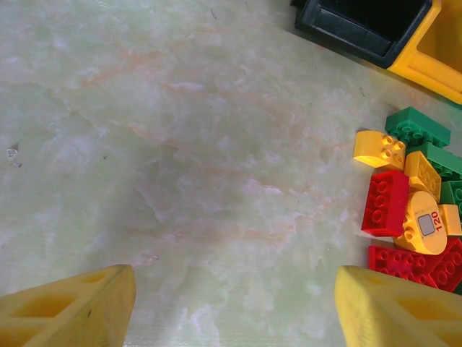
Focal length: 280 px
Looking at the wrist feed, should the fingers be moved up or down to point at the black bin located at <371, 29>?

up

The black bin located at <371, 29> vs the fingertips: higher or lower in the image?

higher

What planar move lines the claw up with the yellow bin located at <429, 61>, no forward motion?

217 millimeters to the right, then 28 millimeters up

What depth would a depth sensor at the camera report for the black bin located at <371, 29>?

295 millimeters

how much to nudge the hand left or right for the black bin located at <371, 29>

141 millimeters to the right

